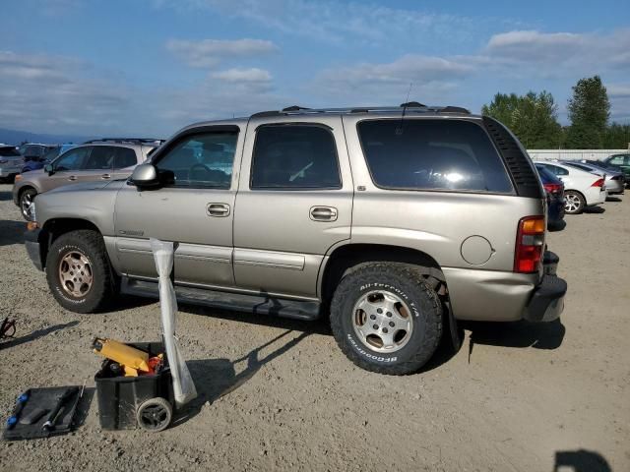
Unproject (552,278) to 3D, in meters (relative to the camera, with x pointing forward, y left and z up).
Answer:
(4.20, -1.85, -0.33)

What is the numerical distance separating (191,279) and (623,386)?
11.6 feet

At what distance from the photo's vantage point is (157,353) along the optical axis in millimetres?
3676

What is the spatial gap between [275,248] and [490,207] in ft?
5.49

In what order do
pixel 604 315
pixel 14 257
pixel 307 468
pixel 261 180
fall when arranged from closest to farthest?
pixel 307 468
pixel 261 180
pixel 604 315
pixel 14 257

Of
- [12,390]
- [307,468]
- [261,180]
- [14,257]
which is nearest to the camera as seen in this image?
[307,468]

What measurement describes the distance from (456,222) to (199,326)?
266cm

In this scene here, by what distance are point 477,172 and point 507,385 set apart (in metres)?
1.59

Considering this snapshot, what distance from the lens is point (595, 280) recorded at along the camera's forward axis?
7117mm

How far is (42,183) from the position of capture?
12.0 meters

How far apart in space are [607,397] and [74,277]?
473cm

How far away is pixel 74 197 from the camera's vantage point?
5.19 meters

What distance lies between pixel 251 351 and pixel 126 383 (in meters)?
1.44

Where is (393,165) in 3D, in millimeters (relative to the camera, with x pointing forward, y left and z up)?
(4074, -591, 531)

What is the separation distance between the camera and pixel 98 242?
16.9 feet

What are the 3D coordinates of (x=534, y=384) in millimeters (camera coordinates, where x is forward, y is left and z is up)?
(4016, -1629, -1109)

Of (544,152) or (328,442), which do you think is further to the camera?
(544,152)

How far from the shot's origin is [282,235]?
14.0ft

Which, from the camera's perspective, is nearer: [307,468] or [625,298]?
[307,468]

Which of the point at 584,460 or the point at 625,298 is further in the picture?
the point at 625,298

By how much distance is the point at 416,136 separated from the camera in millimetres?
4043

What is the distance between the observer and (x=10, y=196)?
57.8 feet

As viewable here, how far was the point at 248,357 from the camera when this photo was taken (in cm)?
442
